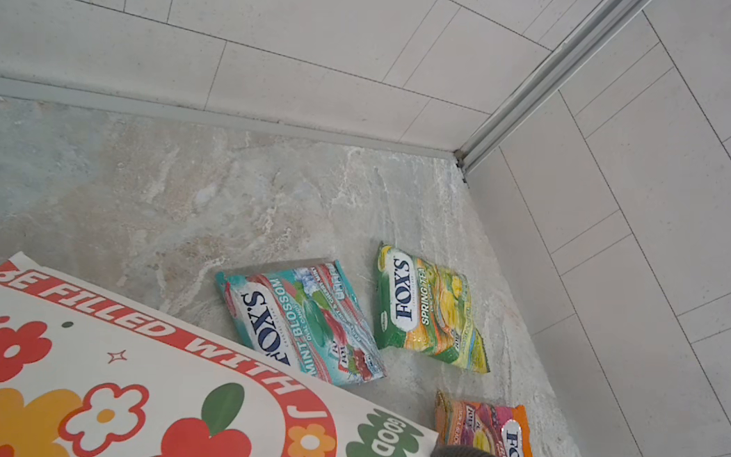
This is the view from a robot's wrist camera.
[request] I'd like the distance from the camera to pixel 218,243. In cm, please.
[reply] 48.2 cm
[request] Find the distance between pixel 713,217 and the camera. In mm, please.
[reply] 580 mm
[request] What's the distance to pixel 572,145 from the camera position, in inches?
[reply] 28.8 in
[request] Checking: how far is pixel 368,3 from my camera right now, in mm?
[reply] 558 mm
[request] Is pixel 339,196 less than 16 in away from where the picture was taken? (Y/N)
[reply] N
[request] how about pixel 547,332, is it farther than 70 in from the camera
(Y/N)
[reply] N
